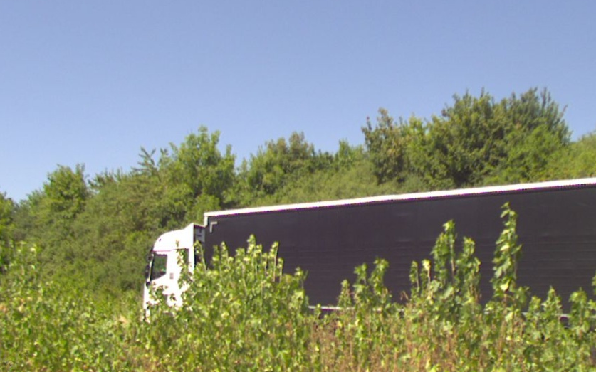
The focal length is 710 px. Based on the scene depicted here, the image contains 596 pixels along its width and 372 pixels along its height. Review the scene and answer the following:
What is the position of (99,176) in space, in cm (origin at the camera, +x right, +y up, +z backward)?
(-1748, 74, -6286)

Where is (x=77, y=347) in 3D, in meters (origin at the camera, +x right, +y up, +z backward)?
(-1.25, -0.89, -3.94)

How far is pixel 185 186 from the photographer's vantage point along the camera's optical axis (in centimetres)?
4562

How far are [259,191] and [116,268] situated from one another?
498 inches

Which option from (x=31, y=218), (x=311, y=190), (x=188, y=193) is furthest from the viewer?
(x=31, y=218)

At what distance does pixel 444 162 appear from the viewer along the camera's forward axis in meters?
32.0

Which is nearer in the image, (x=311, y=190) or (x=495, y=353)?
(x=495, y=353)

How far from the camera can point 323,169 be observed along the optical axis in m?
45.4

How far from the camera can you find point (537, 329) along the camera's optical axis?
2.78 meters

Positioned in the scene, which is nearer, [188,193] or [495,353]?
[495,353]

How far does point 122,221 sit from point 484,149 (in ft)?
75.4

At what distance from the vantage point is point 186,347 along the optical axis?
416cm

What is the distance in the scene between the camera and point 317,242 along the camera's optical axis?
1770 cm

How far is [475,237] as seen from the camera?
2.93m

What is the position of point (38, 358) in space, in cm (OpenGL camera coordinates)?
(-162, -104, -432)

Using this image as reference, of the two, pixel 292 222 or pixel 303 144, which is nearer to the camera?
pixel 292 222

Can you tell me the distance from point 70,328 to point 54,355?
0.96 ft

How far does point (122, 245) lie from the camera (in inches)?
1690

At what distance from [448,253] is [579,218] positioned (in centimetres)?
1165

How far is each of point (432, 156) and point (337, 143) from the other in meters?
16.1

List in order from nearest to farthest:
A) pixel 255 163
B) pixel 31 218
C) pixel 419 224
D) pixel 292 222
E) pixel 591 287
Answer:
pixel 591 287 → pixel 419 224 → pixel 292 222 → pixel 255 163 → pixel 31 218

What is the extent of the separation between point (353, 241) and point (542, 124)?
17.6m

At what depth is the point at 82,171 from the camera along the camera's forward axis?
173ft
